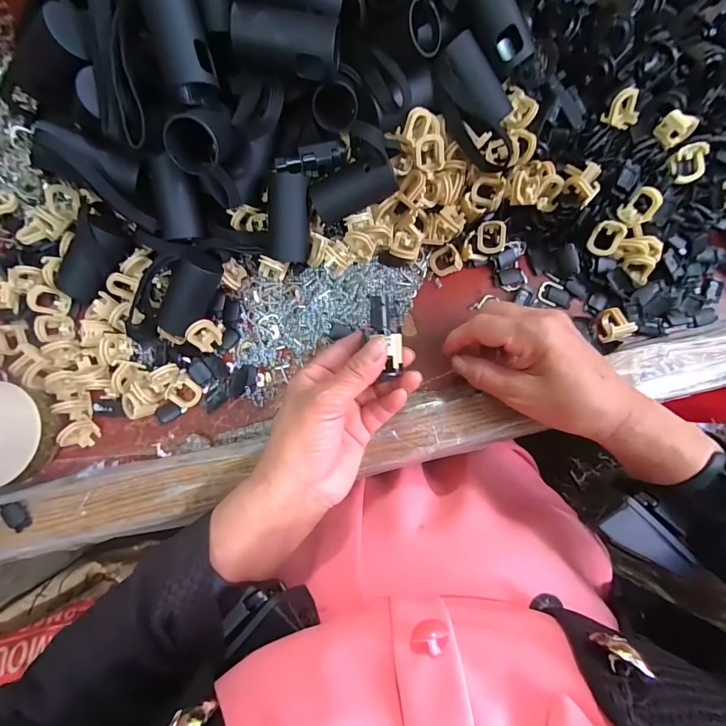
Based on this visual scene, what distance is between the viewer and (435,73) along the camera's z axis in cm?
26.0

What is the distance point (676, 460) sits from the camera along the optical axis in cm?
20.6

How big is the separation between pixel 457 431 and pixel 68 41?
35.7 cm

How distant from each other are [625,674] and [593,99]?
38.2 cm

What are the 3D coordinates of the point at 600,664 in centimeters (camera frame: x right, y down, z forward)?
(8.6, 10.9, 13.4)

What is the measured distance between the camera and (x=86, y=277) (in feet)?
0.938

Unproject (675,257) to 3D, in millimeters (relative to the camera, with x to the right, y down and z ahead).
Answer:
(250, -85, 297)

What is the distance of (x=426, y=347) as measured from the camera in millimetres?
310

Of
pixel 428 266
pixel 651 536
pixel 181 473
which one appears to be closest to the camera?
pixel 651 536

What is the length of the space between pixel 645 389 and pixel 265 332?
0.298 meters

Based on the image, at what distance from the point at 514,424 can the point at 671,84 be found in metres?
0.306

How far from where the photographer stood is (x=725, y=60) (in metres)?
0.295

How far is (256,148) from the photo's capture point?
272mm

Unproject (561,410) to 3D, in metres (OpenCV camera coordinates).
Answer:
(0.119, 0.028, 0.221)

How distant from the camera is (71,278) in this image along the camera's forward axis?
0.286 metres

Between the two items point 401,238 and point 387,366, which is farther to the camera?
point 401,238

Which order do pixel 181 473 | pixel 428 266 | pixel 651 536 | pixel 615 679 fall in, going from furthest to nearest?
pixel 428 266, pixel 181 473, pixel 651 536, pixel 615 679

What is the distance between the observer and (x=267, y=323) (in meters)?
0.303

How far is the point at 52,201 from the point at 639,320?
0.475 m

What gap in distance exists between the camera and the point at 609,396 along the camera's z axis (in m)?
0.211

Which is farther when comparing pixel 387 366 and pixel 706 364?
pixel 706 364

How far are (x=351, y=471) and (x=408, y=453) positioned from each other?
59 millimetres
